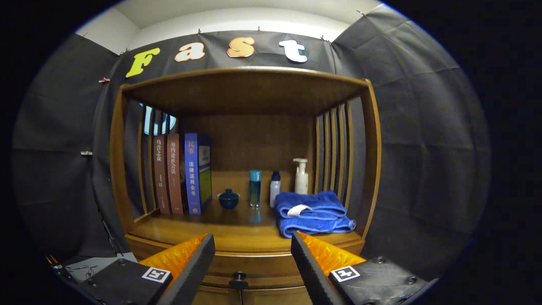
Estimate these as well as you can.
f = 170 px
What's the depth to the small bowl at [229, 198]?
~49.7 cm

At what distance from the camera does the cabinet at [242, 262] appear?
~24.1 cm

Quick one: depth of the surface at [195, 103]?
~42.9 cm

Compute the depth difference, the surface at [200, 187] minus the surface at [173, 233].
~14.9 cm

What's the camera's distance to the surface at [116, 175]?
~21.6 cm

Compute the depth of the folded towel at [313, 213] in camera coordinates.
~33.3 cm

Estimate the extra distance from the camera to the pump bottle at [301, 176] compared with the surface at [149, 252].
~32.7 cm

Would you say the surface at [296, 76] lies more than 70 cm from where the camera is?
nope

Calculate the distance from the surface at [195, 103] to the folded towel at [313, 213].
~45.5 cm

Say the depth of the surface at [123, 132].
~24.2 cm

